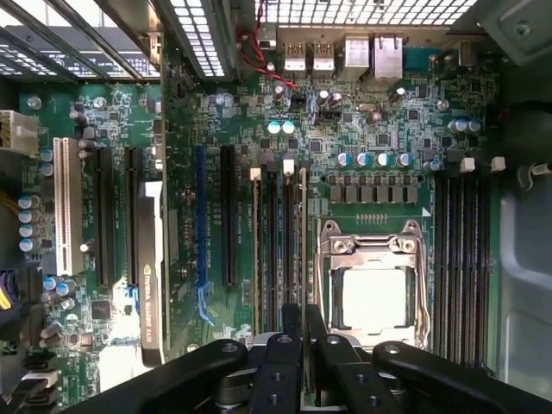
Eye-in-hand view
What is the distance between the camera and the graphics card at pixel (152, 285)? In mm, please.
156 mm
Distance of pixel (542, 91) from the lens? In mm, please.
195 mm
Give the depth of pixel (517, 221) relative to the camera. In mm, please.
224 mm
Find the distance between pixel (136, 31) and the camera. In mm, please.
151 mm
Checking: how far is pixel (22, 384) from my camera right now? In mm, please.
214 mm
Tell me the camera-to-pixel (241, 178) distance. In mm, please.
226 mm
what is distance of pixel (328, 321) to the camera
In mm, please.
226 mm
